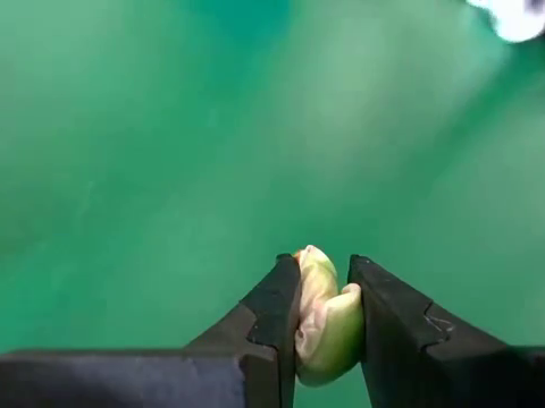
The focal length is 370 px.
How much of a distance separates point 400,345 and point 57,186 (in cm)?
16.1

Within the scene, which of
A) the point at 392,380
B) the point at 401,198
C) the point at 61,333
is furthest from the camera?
the point at 401,198

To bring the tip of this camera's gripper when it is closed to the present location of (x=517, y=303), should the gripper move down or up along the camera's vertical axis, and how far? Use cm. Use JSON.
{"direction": "down", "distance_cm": 3.9}

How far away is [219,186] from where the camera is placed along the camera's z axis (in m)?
0.190

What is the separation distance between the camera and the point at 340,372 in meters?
0.086

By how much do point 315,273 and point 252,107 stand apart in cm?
14.9

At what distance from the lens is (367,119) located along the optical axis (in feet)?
0.810

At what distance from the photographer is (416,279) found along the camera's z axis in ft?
0.642

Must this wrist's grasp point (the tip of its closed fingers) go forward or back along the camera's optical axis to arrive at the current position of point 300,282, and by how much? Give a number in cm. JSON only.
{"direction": "back", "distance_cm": 2.2}

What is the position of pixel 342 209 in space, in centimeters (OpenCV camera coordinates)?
(3.9, 0.3, 20.5)

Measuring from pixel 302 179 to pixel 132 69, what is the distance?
114 mm

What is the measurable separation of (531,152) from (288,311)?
0.306 m

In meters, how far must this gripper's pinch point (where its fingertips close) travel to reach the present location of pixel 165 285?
0.081

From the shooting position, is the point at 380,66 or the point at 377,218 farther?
the point at 380,66

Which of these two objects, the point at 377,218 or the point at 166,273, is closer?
the point at 166,273

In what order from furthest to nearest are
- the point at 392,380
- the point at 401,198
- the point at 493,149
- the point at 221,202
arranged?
the point at 493,149 → the point at 401,198 → the point at 221,202 → the point at 392,380

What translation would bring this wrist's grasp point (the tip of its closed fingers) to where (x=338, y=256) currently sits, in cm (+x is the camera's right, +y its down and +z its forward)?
(1.9, 0.7, 8.1)

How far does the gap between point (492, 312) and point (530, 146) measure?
0.548ft

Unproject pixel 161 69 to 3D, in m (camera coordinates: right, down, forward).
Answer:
(-0.064, -0.078, 0.217)

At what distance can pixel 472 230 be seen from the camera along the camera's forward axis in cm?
22.5

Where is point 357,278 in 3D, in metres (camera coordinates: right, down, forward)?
(0.021, 0.018, 0.090)

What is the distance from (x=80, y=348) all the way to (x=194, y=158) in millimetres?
100

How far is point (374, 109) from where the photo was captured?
0.253m

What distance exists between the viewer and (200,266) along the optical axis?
16.7 cm

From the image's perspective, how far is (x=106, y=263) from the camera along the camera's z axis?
0.157 meters

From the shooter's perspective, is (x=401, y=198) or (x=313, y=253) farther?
(x=401, y=198)

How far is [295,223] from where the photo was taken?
192mm
